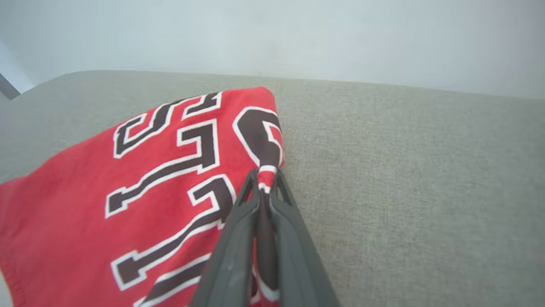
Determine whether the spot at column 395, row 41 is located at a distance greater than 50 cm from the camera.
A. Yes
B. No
B
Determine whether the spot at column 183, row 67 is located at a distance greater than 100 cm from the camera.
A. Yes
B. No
B
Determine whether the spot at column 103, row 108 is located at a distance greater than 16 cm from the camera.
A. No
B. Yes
B
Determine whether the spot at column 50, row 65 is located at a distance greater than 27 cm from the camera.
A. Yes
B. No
A
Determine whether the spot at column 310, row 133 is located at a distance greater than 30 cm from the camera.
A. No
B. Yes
A
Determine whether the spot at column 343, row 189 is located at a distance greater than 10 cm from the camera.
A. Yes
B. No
A
